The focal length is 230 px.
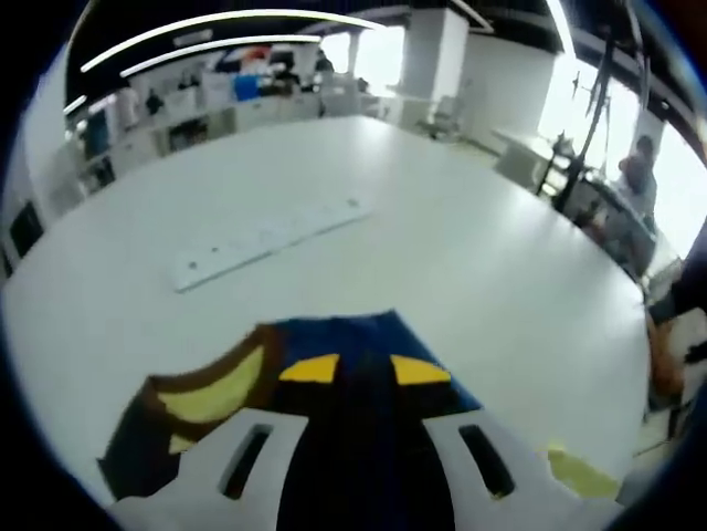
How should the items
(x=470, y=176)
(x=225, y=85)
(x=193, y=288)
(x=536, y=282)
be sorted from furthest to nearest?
(x=225, y=85)
(x=470, y=176)
(x=536, y=282)
(x=193, y=288)

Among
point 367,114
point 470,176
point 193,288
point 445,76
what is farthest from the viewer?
point 445,76

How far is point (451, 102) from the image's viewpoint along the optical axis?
2871 millimetres

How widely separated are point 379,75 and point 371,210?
5140 mm

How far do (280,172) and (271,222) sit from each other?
16.5 centimetres

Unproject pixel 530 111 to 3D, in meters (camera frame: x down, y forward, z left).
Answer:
(-2.667, 2.778, -3.051)

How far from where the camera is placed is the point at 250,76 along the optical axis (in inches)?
56.28

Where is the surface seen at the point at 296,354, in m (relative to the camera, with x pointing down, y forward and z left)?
(0.074, 0.168, 0.051)

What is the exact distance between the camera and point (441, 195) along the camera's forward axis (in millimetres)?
392

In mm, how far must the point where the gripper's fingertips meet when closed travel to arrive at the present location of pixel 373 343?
62

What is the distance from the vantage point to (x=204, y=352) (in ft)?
0.51

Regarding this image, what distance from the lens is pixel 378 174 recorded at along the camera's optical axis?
0.42m

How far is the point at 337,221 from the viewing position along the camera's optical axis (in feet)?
0.99

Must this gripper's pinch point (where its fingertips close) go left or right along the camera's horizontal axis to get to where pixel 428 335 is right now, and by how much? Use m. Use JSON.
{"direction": "right", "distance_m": 0.061}

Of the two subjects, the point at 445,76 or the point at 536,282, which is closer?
the point at 536,282

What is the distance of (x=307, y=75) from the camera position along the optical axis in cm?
370.7

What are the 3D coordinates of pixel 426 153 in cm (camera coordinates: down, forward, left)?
(-28.1, 56.6, -17.3)

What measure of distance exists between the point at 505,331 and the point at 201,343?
292mm

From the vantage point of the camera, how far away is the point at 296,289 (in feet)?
0.72

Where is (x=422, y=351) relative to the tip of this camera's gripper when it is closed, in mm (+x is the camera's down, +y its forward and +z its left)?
(26, 55, -53)

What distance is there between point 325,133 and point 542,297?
65.7 cm

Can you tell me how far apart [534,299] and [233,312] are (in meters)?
0.34

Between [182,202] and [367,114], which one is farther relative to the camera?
[367,114]

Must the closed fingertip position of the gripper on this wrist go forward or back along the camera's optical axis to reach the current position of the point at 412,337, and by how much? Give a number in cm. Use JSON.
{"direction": "forward", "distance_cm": 6.4}

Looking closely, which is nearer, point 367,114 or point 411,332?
point 411,332

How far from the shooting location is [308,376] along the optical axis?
8.6 cm

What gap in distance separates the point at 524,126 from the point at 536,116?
349 mm
